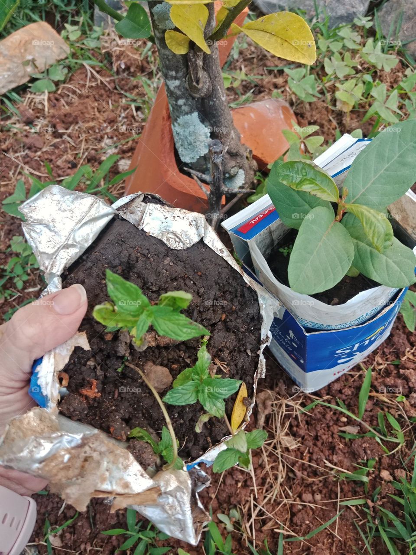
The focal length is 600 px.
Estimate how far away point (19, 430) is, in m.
0.37
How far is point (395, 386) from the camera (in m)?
0.56
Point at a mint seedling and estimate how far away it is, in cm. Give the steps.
Location: (146, 312)
Edges: (96, 306), (208, 331)
Span in the image = √((208 - 96)² + (331 - 306)²) = 115 px
True span ≈ 6.9 cm
Distance from the camera = focal length · true span / span in the image = 600 · 6.9 / 115 = 36.0 cm
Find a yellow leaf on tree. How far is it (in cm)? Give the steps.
Location: (281, 36)
Edges: (233, 24), (315, 48)
Span in the image = √((315 - 233)² + (48 - 24)²) = 85 px
True span ≈ 5.5 cm
Distance from the camera = focal length · true span / span in the image = 600 · 5.5 / 85 = 38.8 cm
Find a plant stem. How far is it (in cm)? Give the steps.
Location: (164, 413)
Edges: (128, 362), (175, 461)
Span in the image = √((175 - 128)² + (461 - 362)²) = 110 px
True span ≈ 7.1 cm
Distance from the camera = focal length · true span / span in the image = 600 · 7.1 / 110 = 38.7 cm
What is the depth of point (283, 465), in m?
0.54
